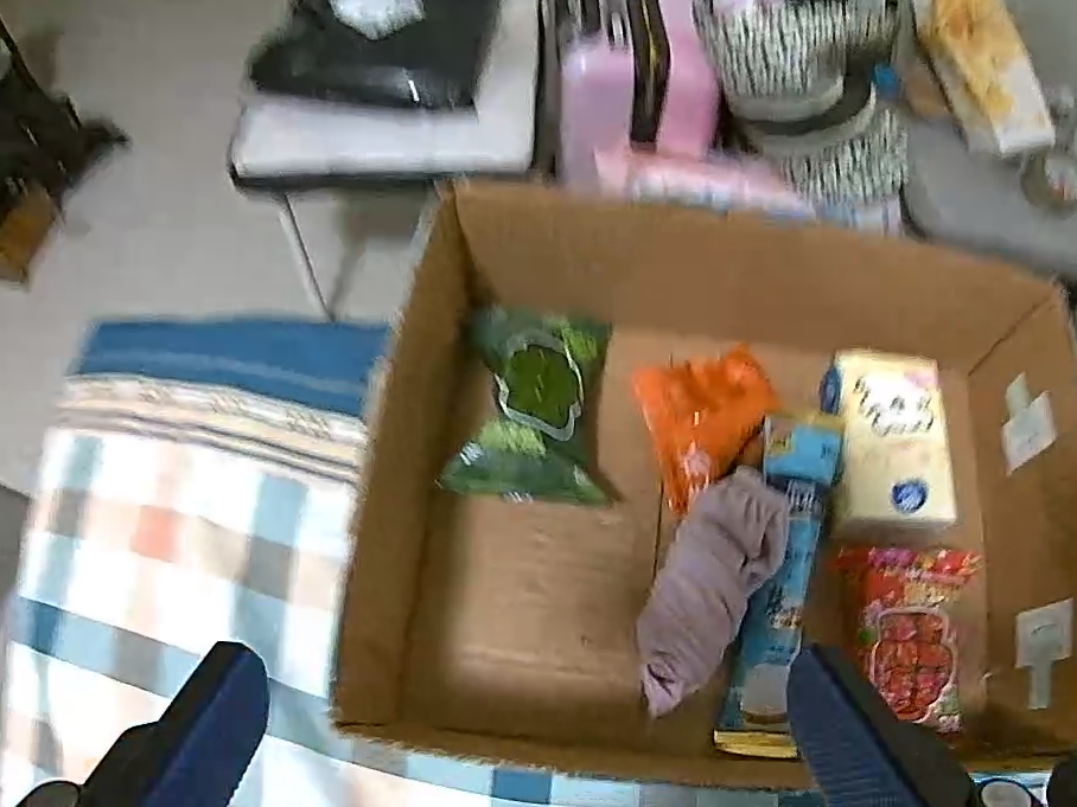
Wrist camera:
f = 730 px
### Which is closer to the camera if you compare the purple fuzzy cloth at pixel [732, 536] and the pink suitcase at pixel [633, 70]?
the purple fuzzy cloth

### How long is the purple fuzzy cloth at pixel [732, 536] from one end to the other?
approx. 10.9 cm

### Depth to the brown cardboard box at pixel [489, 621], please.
approx. 36.5 cm

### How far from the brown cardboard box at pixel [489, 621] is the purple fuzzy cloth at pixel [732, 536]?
approx. 13.0 cm

